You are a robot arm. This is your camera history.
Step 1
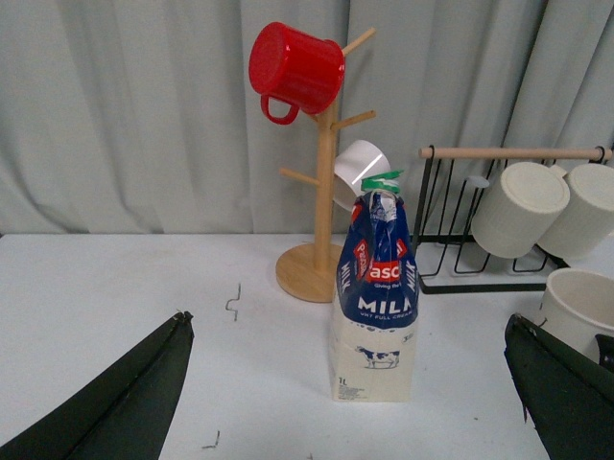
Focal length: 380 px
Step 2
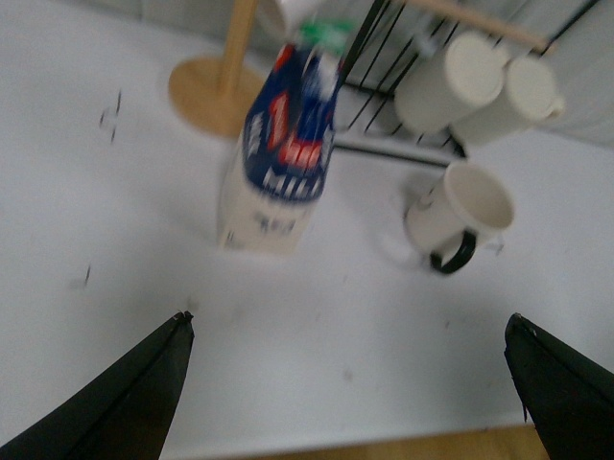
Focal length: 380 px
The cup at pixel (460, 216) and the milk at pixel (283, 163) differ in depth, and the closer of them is the milk.
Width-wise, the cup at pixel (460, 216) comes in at 78 mm.
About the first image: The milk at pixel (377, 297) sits 284 mm from the camera.
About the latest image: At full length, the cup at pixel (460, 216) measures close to 119 mm.
